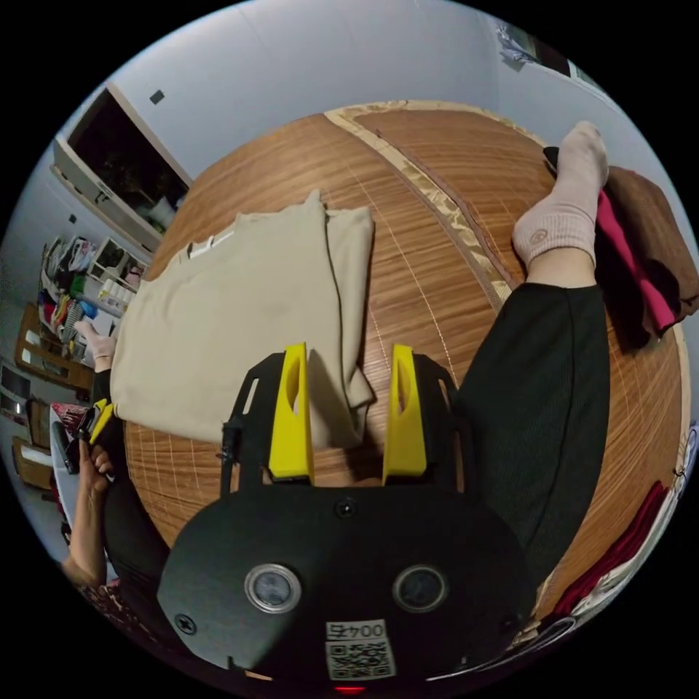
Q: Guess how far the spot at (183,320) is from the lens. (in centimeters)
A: 32.0 centimeters
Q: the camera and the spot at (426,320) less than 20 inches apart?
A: Yes
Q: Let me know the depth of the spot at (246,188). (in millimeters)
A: 477 millimeters
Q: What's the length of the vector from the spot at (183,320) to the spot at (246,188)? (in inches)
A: 19.6 inches
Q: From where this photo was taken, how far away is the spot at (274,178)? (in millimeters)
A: 446 millimeters
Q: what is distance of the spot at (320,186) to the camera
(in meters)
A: 0.377 meters
